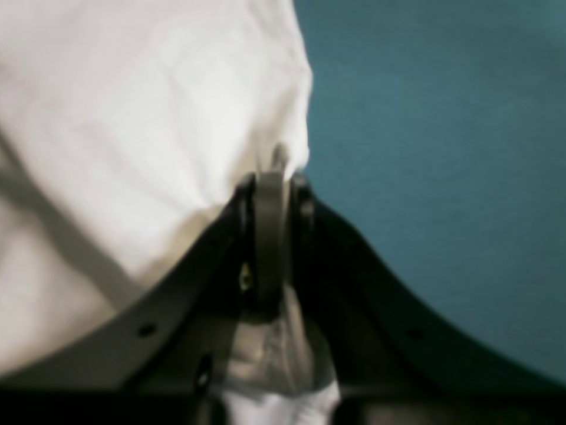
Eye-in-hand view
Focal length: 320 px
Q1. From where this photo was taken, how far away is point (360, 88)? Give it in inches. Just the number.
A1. 6.4

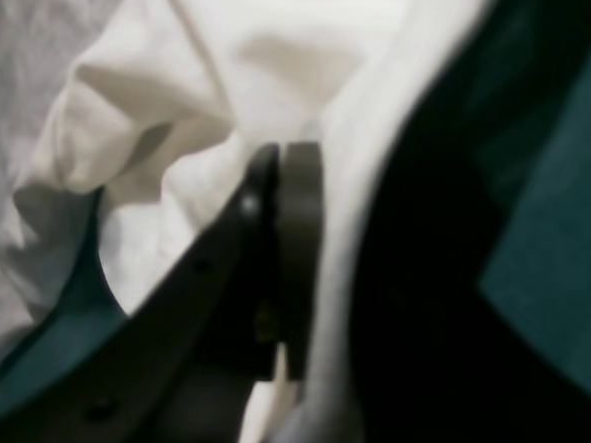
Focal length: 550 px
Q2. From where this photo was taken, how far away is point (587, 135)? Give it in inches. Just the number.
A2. 4.0

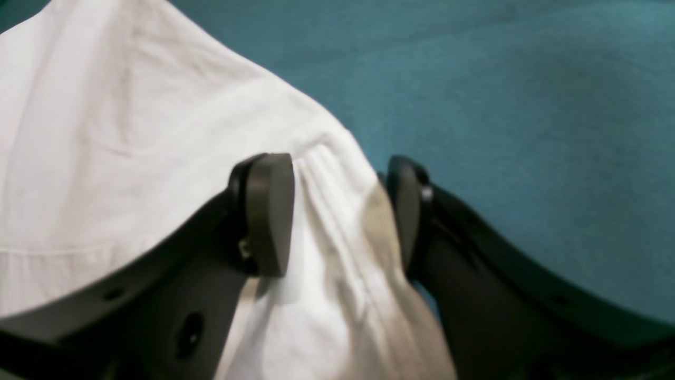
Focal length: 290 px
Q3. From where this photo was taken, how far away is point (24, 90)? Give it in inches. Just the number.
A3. 6.1

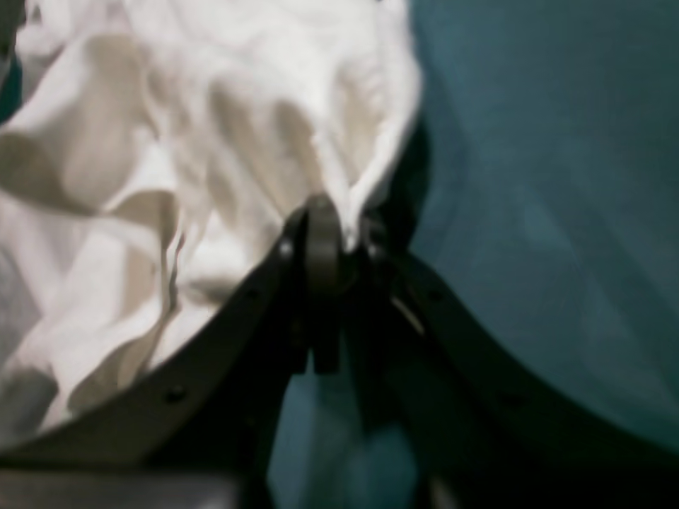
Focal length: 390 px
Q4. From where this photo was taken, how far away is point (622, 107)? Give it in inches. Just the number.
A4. 3.4

